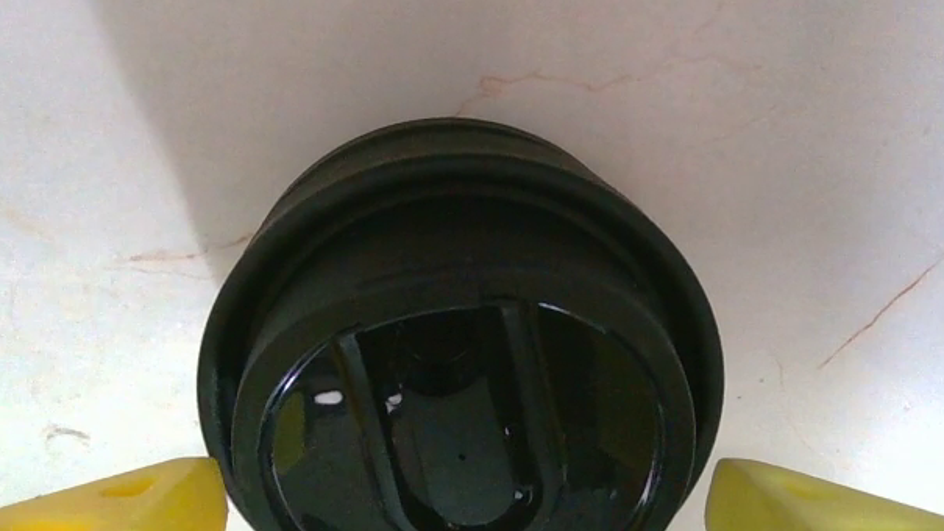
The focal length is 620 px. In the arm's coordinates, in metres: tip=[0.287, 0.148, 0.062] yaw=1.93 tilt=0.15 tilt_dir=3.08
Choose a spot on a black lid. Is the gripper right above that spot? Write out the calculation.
Black lid: at (462, 397)
Spot straight below the gripper: (467, 491)
Gap right in the picture ~ -0.001 m
Gap up in the picture ~ 0.017 m
Picture right, in the arm's axes = (cos(yaw), sin(yaw)) = (cos(1.93), sin(1.93)) = (-0.352, 0.936)
Picture up, in the arm's axes = (-sin(yaw), cos(yaw)) = (-0.936, -0.352)
Move = gap right * picture right + gap up * picture up = -0.001 * (-0.352, 0.936) + 0.017 * (-0.936, -0.352) = (-0.016, -0.007) m
New position = tip + move = (0.287, 0.148) + (-0.016, -0.007) = (0.271, 0.141) m
Distance to move = sqrt((-0.016)**2 + (-0.007)**2) = 0.017 m
Lined up (within 0.02 m)? 0.017 < 0.02, so yes
